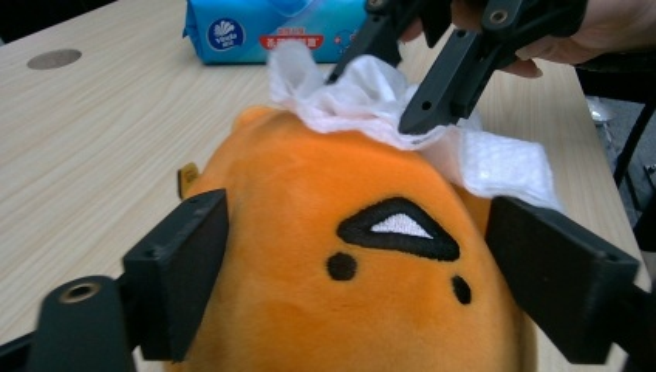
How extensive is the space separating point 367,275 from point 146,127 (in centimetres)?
25.0

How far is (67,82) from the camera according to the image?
1.034 ft

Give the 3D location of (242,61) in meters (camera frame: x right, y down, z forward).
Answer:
(-0.083, -0.123, 0.331)

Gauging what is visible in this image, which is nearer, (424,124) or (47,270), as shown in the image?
(424,124)

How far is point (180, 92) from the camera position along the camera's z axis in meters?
0.30

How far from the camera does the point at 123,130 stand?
0.858 ft

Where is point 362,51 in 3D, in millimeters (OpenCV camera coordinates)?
(15, -53, 134)

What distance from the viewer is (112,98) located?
0.30m

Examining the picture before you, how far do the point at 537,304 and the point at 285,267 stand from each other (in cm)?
5.9

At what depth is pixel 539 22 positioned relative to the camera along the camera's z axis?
0.12 m

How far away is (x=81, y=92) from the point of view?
303 mm

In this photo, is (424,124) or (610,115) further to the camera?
(610,115)

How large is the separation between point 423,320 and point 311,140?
0.203ft

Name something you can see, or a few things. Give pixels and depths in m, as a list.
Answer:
- plush (325, 217): 0.081 m
- blue pack (271, 25): 0.309 m
- tissue (502, 160): 0.088 m

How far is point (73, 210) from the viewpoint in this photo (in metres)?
0.20

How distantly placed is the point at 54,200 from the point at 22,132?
0.10 meters

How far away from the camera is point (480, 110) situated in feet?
0.92

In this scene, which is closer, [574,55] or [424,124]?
[424,124]
